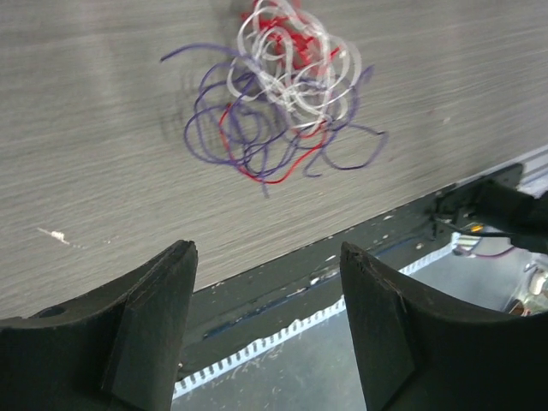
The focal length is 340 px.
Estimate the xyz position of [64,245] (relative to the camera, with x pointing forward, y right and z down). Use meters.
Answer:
(0.249, -0.157, 0.028)

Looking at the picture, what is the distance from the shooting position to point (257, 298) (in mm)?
369

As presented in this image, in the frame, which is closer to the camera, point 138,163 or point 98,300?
point 98,300

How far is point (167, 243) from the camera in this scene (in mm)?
290

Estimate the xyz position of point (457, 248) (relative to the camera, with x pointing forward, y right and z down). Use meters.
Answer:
(0.541, 0.296, 0.067)

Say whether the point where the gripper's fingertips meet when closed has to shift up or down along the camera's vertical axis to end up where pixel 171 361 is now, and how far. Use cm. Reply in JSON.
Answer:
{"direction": "down", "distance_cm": 3.4}

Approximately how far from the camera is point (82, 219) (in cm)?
24.9

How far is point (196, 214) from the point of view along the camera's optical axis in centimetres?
29.3

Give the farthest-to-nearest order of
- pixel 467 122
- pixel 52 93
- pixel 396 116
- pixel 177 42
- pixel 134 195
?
pixel 467 122, pixel 396 116, pixel 134 195, pixel 177 42, pixel 52 93

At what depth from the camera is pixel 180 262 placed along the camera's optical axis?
0.399 ft

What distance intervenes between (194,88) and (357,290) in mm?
199

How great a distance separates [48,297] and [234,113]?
0.205m

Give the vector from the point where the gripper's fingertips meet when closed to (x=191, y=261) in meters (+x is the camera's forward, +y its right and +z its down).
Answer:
(-0.010, -0.031, 0.004)

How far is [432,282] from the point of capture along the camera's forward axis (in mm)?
547

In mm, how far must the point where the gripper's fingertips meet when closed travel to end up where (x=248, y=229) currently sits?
178

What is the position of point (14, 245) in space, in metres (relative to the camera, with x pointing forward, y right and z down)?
(0.233, -0.183, 0.027)

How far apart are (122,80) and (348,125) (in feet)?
0.684

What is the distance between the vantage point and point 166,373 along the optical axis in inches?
4.20

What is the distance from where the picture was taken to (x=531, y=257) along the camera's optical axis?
0.715 metres

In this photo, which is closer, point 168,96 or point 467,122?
point 168,96

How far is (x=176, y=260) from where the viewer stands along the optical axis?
11.8 centimetres

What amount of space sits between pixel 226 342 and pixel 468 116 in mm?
405

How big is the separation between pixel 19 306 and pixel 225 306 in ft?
0.576

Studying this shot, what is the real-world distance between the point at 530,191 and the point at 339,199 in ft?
1.471

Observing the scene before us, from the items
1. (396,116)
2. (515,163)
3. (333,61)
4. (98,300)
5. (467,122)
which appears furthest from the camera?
(515,163)

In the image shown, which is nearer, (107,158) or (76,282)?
(107,158)

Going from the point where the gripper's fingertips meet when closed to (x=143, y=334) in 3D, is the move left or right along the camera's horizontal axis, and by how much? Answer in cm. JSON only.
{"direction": "left", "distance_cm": 3.1}
